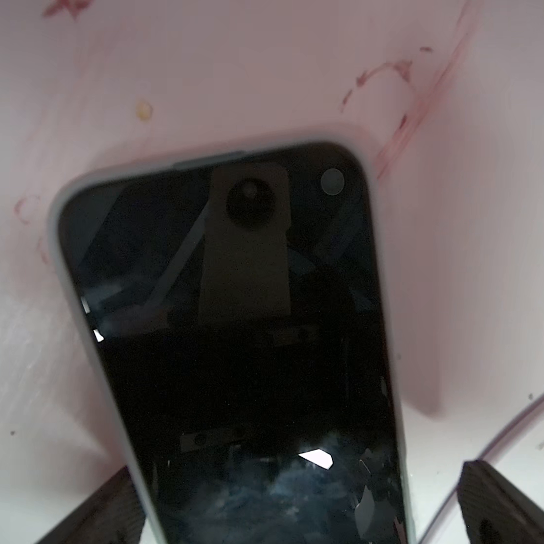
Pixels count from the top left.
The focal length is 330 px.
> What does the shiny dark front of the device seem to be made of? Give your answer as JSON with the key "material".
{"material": "glass"}
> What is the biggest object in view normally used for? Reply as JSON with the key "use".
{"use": "making calls, sending messages and running apps"}
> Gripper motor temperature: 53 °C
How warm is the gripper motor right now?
The gripper motor is at 53 °C.
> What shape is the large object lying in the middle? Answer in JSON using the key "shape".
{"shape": "rectangle with rounded corners"}
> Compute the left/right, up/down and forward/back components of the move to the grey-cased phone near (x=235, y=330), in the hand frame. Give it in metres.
0.018 m left, then 0.040 m up, then 0.011 m forward
